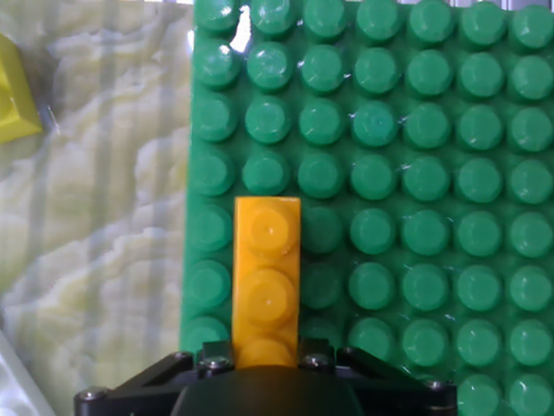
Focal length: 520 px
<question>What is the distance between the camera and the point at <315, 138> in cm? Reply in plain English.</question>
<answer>The point at <315, 138> has a depth from the camera of 25.2 cm.</answer>
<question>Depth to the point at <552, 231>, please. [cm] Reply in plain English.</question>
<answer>Relative to the camera, the point at <552, 231> sits at a depth of 25.7 cm.</answer>
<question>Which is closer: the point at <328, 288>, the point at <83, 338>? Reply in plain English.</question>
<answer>Comparing how far the point at <328, 288> and the point at <83, 338> are from the camera, the nearer is the point at <328, 288>.</answer>
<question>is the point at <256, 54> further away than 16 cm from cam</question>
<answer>yes</answer>
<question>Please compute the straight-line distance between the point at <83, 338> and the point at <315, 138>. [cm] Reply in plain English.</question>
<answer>The distance separating the point at <83, 338> and the point at <315, 138> is roughly 21.0 cm.</answer>
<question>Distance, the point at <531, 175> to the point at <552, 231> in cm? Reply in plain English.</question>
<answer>The real-world distance between the point at <531, 175> and the point at <552, 231> is approximately 2.9 cm.</answer>
